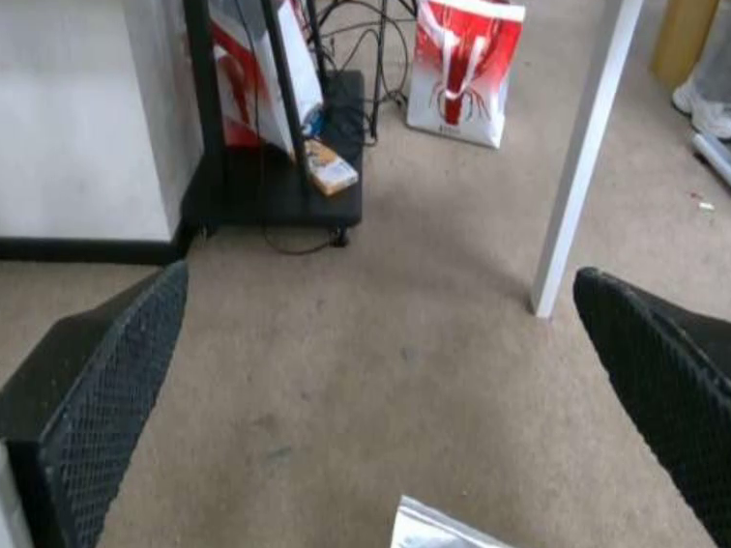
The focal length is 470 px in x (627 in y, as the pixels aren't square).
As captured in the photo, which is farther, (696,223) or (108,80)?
(696,223)

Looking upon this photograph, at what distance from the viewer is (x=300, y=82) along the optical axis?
108.4 cm

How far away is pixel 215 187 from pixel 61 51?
1.184 feet

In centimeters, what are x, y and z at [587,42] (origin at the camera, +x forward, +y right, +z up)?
(202.7, 94.6, 74.6)

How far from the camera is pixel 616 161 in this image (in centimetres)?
137.4

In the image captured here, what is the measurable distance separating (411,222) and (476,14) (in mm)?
485

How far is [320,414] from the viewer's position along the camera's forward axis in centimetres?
80.0

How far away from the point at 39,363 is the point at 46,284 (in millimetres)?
1087

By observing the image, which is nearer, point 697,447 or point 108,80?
point 697,447

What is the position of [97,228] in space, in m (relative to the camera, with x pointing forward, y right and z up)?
(0.977, -0.583, 0.073)

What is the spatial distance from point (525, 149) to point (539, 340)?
0.624 m

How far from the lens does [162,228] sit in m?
0.981

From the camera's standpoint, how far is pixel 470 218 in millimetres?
1174

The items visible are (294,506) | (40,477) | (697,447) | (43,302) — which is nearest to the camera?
(40,477)

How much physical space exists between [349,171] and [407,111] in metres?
0.426

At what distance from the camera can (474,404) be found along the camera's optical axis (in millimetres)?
823

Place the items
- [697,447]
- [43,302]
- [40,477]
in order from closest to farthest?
[40,477], [697,447], [43,302]

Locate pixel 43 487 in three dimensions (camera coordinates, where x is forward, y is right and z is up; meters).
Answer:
(0.064, -0.046, -0.023)

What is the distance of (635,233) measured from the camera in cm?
116.0

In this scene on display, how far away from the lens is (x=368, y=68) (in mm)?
1732

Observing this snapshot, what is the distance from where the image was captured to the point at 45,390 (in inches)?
2.77

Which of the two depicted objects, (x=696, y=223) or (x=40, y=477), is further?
(x=696, y=223)

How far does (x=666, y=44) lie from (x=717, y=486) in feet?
6.707
